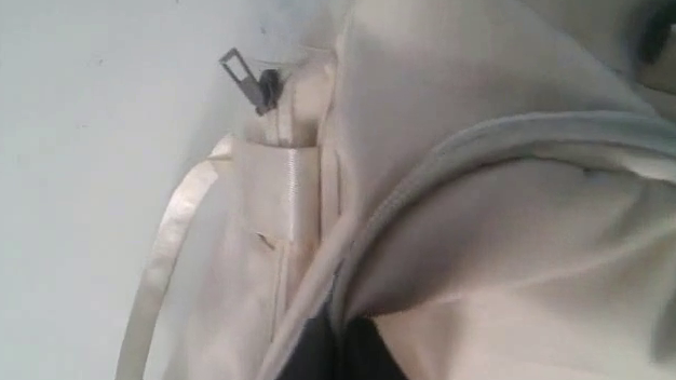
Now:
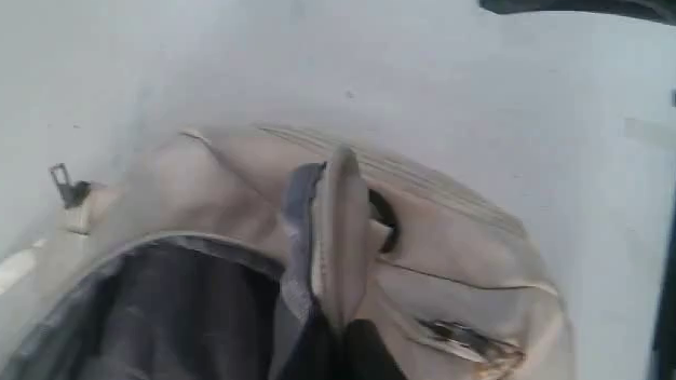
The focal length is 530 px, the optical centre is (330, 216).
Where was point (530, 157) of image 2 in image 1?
out of view
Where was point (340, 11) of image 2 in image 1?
out of view
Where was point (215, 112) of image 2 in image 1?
out of view
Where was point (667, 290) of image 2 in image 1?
out of view
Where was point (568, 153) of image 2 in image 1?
out of view
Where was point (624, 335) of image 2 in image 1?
out of view
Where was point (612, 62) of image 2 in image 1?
out of view
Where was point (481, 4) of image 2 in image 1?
out of view
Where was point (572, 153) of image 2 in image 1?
out of view
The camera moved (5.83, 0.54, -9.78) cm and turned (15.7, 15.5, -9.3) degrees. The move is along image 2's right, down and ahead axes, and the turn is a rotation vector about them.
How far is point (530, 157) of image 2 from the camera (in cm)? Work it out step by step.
Match in image 1: out of view, so can't triangulate
Depth ≈ 49.3 cm
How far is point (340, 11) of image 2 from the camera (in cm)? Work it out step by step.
Match in image 1: out of view, so can't triangulate
Depth ≈ 54.2 cm
